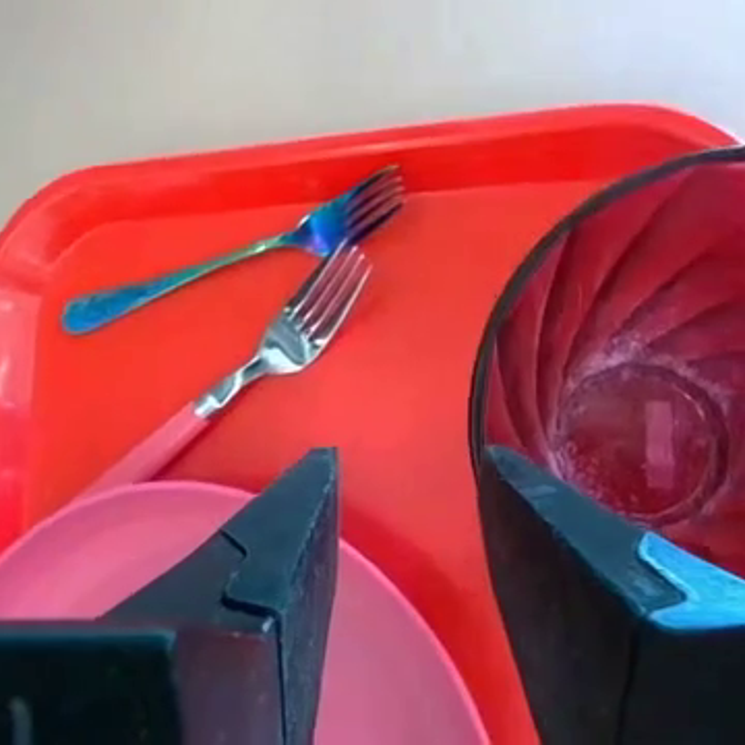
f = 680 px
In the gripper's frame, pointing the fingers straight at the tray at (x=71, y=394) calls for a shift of 15cm left and 7cm down.
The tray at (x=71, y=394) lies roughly 27cm from the fingertips.
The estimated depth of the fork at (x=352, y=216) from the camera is 29cm.
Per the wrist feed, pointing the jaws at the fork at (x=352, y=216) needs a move up.
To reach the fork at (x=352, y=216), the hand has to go left.
